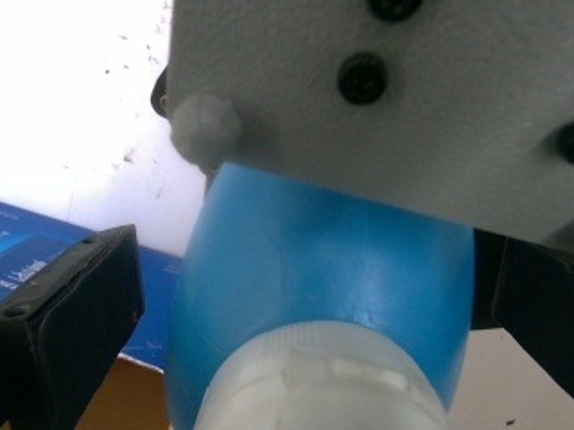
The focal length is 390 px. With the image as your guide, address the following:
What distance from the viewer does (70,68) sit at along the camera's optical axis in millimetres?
330

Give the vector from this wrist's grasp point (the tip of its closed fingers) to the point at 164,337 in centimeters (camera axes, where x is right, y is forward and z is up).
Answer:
(-8.5, 13.2, -7.1)

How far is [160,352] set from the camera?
230mm

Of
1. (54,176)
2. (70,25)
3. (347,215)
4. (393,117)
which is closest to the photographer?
(393,117)

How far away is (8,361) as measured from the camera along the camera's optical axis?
62 millimetres

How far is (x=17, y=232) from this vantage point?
12.18 inches

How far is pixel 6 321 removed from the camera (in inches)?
2.37

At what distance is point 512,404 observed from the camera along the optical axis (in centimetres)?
43.1

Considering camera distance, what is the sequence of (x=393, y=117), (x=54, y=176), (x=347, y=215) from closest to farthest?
(x=393, y=117), (x=347, y=215), (x=54, y=176)

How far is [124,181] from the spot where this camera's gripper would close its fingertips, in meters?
0.289

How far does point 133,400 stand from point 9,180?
0.229m

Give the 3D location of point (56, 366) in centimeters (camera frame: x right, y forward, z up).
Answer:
(-4.0, 6.7, -2.6)

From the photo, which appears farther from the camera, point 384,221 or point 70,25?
point 70,25

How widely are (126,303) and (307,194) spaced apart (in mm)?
55

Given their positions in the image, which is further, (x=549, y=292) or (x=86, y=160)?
(x=86, y=160)

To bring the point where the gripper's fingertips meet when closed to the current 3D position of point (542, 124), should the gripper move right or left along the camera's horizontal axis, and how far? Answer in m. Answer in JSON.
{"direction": "right", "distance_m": 0.022}

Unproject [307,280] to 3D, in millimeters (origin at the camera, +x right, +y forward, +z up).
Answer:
(4, 67, -11)

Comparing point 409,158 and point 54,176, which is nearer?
point 409,158

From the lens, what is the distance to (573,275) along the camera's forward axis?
73mm

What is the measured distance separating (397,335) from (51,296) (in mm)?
61

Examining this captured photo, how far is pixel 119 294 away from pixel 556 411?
52.2 cm

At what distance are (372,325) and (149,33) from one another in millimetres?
338

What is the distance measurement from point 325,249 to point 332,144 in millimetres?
24

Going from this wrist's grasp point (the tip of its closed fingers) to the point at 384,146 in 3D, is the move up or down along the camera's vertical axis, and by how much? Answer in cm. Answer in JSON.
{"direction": "up", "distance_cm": 1.6}

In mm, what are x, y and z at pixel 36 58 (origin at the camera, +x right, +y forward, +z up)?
(-215, 328, 135)

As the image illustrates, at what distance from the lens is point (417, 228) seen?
0.073 meters

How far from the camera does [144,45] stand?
0.328 metres
